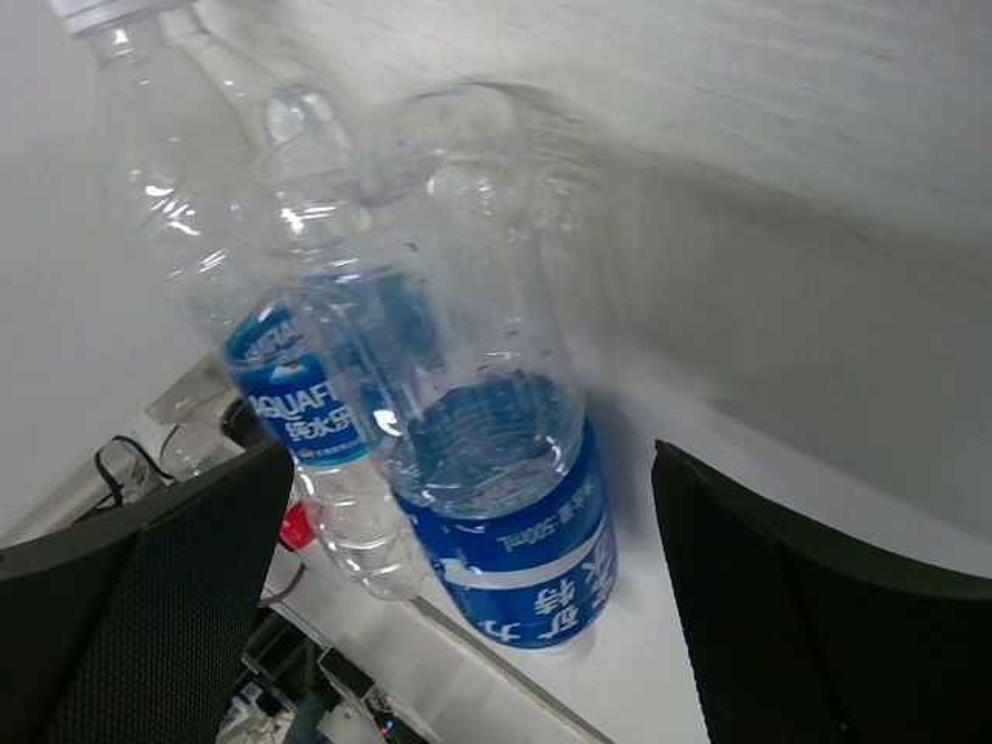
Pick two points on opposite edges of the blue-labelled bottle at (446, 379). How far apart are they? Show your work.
Real span ≈ 16.0 cm
Opposite edges: (413, 100), (477, 629)
Span in pixels = √((477 − 413)² + (629 − 100)²) = 533 px
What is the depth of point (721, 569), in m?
0.103
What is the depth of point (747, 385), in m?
0.151
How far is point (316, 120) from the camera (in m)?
0.183
